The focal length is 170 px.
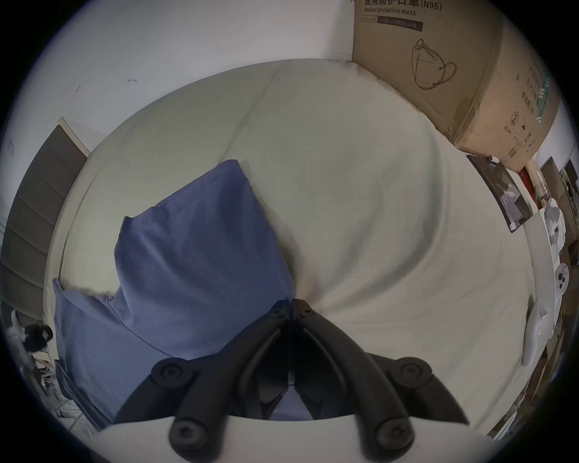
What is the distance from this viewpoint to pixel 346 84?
0.271 metres

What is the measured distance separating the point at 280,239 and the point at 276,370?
0.094 m

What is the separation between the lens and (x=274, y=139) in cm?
19.1

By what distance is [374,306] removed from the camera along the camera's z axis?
110mm

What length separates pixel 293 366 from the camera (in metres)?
0.082

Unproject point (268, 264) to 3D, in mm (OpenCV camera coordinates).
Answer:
(-16, 25, 128)

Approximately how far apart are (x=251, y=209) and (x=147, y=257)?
0.119 metres

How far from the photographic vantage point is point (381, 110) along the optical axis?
21.8 centimetres

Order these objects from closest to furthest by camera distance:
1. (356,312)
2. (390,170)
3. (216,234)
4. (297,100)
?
(356,312) < (216,234) < (390,170) < (297,100)

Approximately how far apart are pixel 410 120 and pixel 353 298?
309 millimetres

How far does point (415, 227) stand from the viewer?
0.431 ft

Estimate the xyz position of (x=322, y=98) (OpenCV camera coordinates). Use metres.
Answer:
(0.058, -0.235, 0.238)

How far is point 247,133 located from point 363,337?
0.845 ft

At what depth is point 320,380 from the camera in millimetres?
60

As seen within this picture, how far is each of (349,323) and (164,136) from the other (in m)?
0.407

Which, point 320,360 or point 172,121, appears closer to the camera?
point 320,360

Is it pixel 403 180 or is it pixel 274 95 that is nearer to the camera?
pixel 403 180

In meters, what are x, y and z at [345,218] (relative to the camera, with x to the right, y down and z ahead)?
(0.048, -0.011, 0.140)

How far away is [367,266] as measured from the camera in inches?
4.84

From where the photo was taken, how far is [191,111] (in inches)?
10.77

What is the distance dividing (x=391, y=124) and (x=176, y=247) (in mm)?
323

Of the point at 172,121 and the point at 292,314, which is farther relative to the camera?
the point at 172,121

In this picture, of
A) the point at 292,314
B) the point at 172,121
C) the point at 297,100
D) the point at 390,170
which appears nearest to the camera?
the point at 292,314
